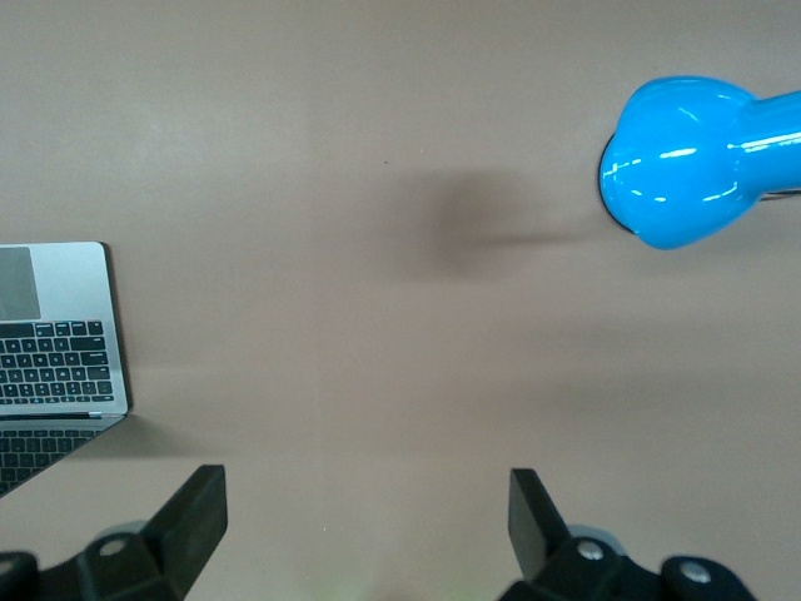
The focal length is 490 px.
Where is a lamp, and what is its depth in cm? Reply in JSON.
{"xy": [682, 163], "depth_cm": 31.5}
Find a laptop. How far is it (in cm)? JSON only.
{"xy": [56, 357], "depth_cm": 57.4}
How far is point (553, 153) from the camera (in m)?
0.543
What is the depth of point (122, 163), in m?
0.541
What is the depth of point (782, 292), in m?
0.573
